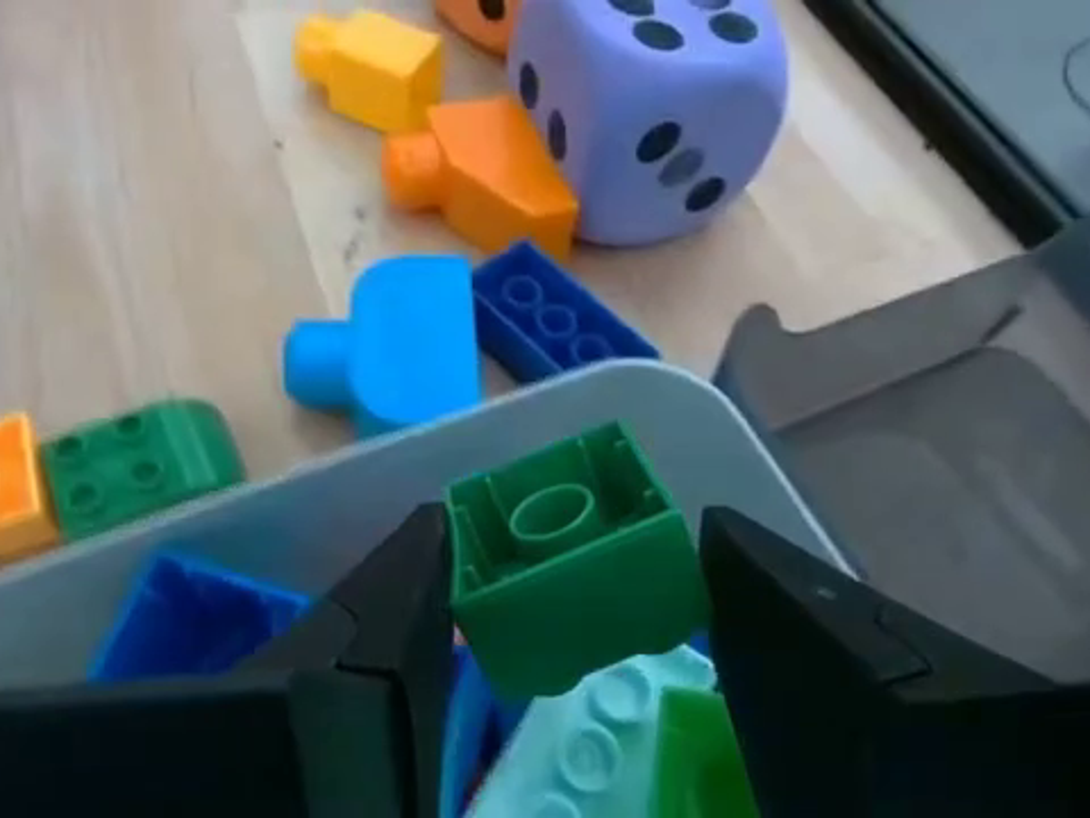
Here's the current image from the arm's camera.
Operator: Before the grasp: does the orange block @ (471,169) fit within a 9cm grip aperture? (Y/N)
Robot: Y
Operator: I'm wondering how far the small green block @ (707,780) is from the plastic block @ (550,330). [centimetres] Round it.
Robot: about 15cm
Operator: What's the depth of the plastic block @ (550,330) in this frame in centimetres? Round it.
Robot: about 25cm
